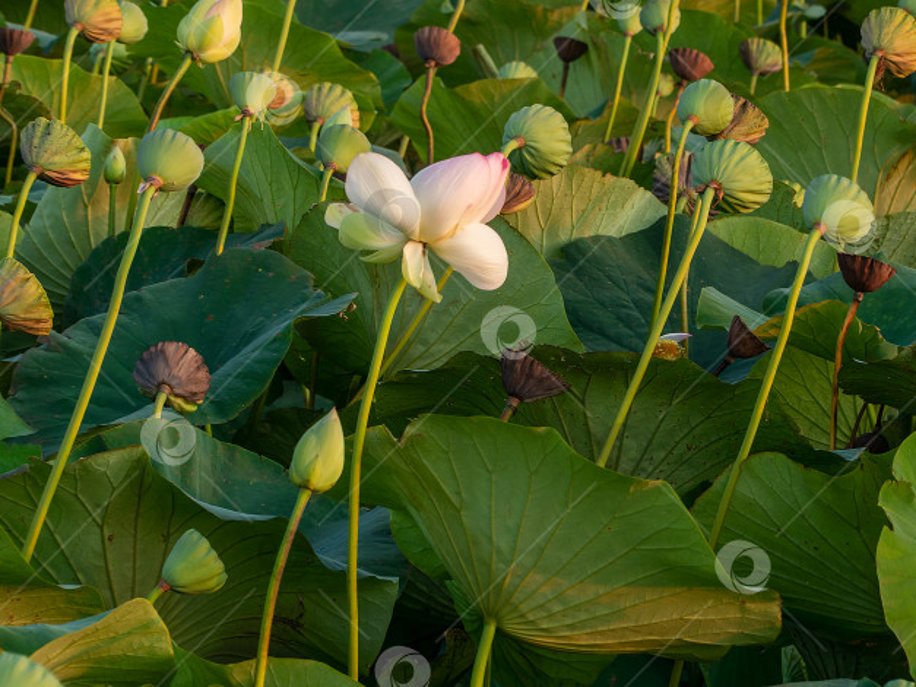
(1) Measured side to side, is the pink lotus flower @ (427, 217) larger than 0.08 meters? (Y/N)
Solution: Y
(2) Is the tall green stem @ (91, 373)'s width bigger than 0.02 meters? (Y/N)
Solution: N
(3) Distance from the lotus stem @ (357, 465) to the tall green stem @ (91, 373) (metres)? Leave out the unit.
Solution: 0.33
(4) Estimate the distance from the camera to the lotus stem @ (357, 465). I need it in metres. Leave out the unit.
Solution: 1.96
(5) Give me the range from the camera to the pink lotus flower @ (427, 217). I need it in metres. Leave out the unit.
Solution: 1.94
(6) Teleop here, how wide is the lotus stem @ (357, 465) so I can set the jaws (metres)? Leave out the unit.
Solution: 0.01
